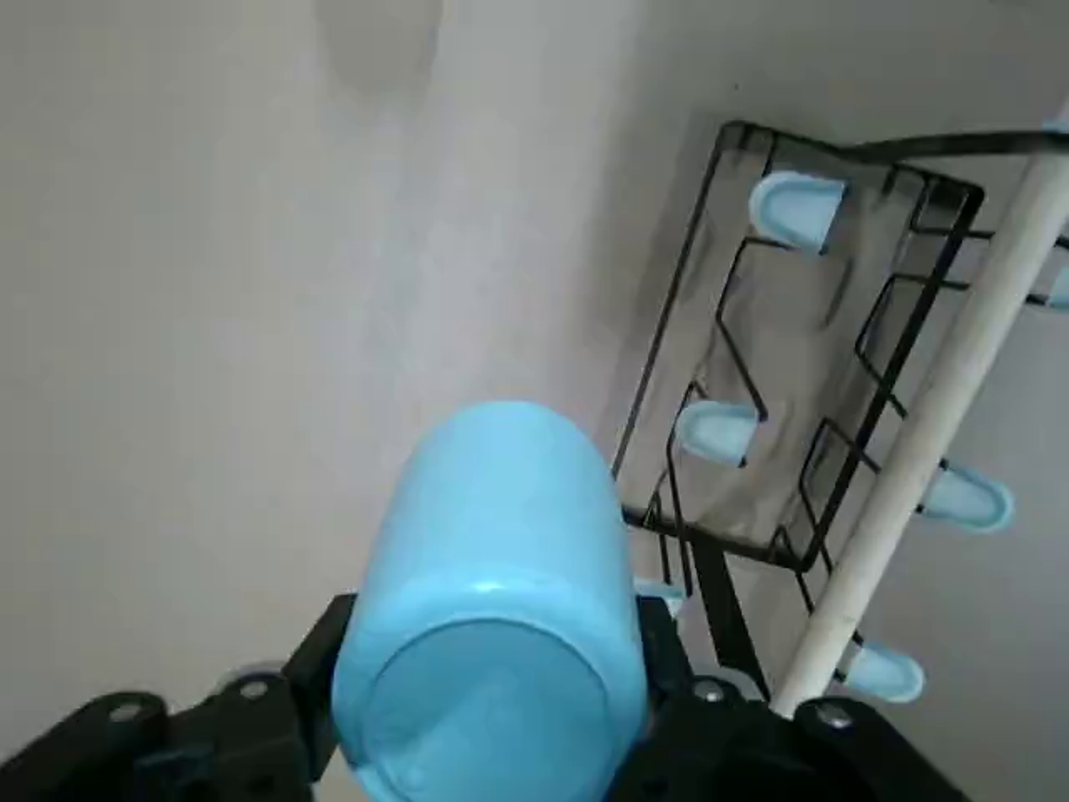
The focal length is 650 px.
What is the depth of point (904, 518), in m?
0.197
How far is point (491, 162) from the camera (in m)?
0.342
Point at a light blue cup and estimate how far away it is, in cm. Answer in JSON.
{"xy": [491, 677], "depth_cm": 11.0}
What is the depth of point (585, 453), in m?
0.165
